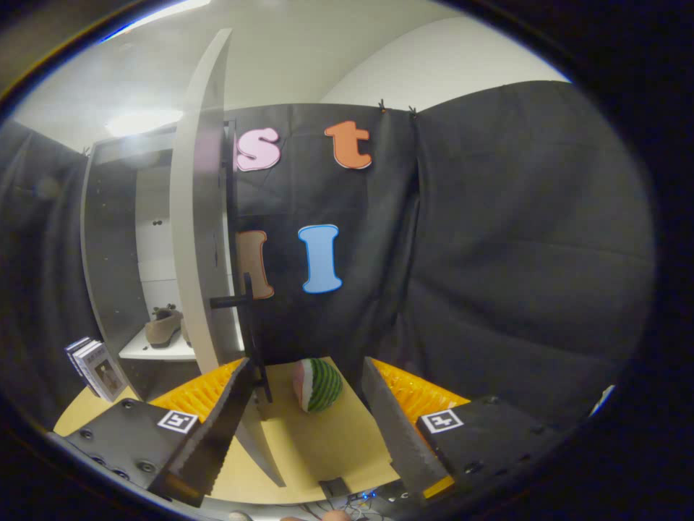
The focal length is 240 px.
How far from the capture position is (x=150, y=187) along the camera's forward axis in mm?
556

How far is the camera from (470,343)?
692 mm

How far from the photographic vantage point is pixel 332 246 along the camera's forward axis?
95.1 cm

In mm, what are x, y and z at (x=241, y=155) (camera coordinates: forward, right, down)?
(802, -410, -497)

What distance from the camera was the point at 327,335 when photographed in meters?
1.01

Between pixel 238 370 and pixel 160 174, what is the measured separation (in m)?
0.83

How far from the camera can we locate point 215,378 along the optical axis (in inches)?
4.03

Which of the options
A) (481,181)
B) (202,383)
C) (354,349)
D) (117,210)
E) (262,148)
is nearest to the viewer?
(202,383)

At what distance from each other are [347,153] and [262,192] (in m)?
0.40

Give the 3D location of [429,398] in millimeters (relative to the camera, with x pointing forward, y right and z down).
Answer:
(93, 44, 76)

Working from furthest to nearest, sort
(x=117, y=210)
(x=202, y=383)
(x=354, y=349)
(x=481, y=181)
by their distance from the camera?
(x=354, y=349) → (x=481, y=181) → (x=117, y=210) → (x=202, y=383)

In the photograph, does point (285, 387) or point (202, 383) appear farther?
point (285, 387)

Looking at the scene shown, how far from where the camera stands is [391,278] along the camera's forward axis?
100.9 cm

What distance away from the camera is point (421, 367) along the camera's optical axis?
940 mm

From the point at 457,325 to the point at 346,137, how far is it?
3.110 feet

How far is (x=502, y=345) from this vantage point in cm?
56.8

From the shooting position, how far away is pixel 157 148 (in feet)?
1.16

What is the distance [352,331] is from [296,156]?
2.938ft

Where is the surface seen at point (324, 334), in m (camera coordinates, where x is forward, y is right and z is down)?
(1.011, -0.096, 0.381)

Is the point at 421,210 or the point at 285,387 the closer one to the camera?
the point at 285,387

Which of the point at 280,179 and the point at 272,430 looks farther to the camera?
the point at 280,179

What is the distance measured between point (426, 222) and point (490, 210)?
30.7cm

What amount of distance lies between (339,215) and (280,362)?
0.81 m
